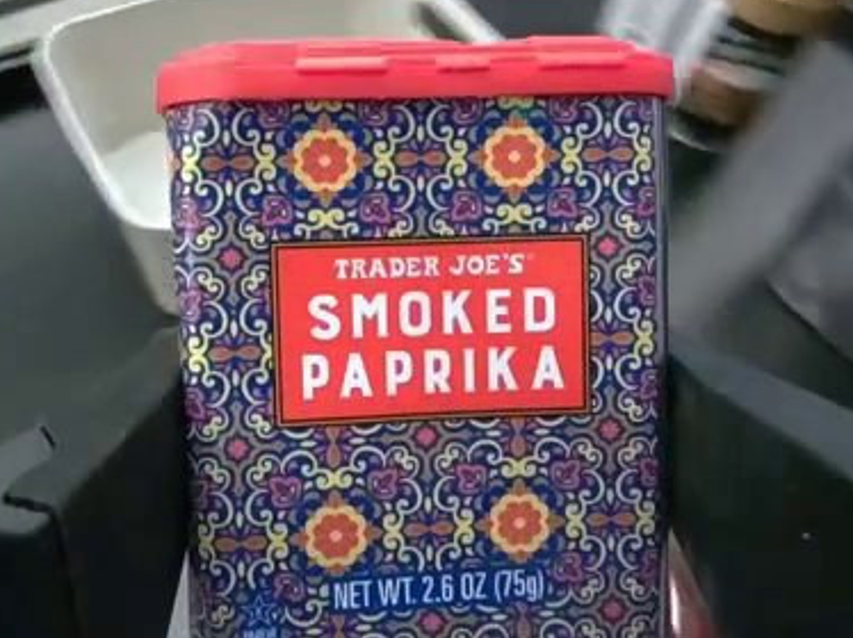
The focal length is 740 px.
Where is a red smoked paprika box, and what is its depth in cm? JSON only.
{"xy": [418, 178], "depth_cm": 8.4}
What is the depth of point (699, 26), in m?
0.385
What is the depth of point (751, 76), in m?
0.389
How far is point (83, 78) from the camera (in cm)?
36.4
